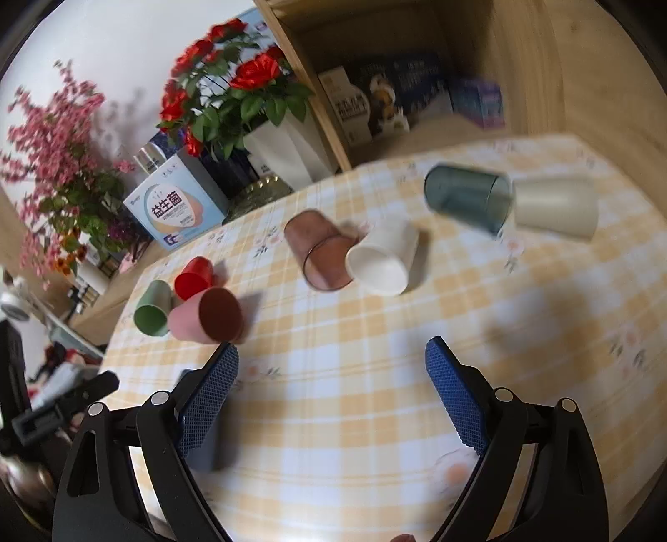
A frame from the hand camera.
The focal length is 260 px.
Measured from the camera, the farther of the white cup at (380, 262) and the teal cup at (149, 302) is the teal cup.
The width of the brown cup at (318, 245) is 6 centimeters.
Measured from the camera, the brown cup at (318, 245) is 25 centimeters away.
